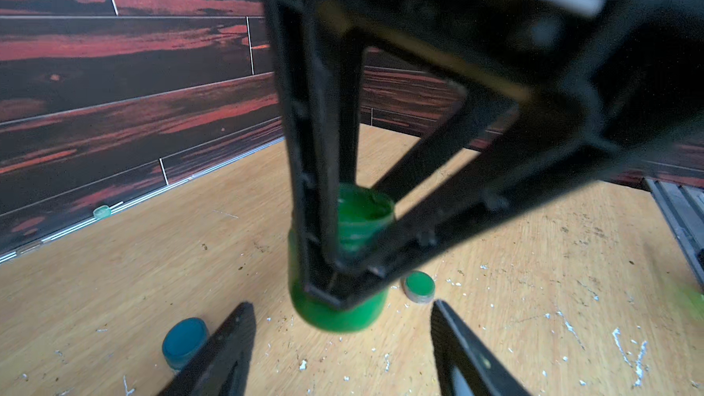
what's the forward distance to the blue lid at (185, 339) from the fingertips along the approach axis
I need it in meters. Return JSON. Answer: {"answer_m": 0.070}
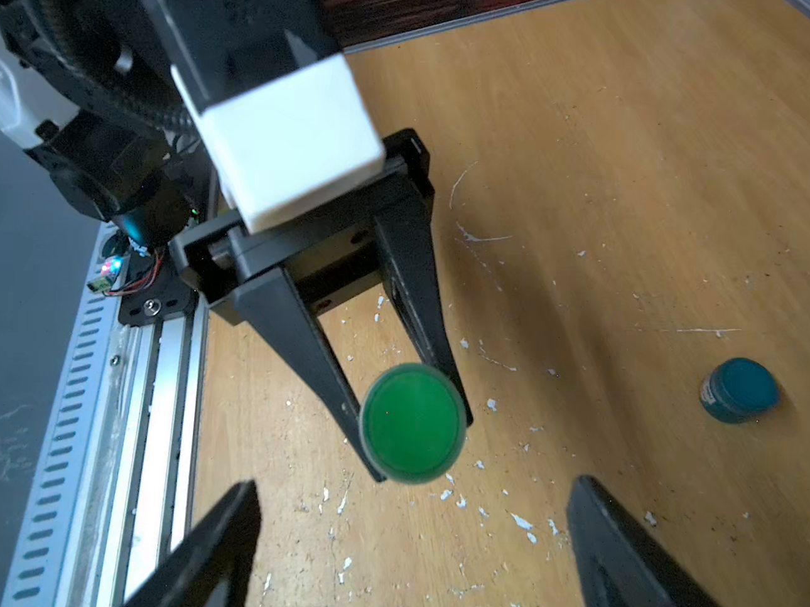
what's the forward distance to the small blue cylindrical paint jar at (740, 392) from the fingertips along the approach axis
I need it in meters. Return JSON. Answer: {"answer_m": 0.145}
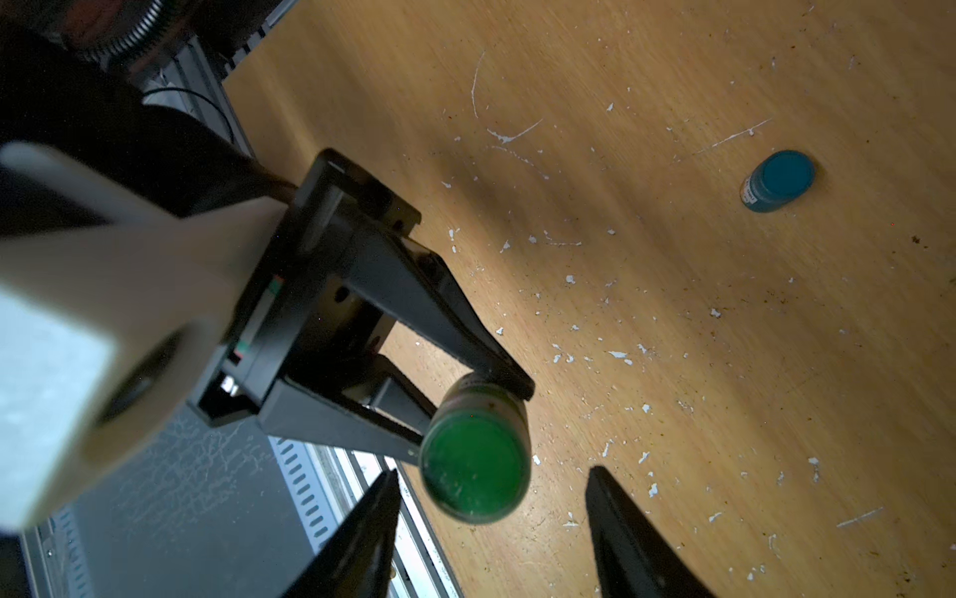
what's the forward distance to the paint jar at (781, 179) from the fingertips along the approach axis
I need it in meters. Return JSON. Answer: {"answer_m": 0.183}
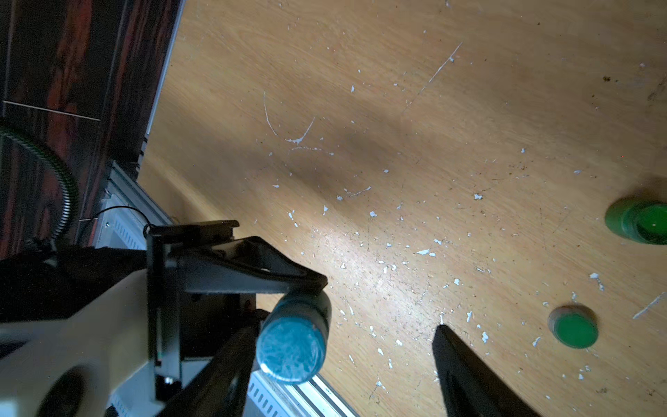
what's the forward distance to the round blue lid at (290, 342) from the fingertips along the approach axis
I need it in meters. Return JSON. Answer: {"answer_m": 0.006}
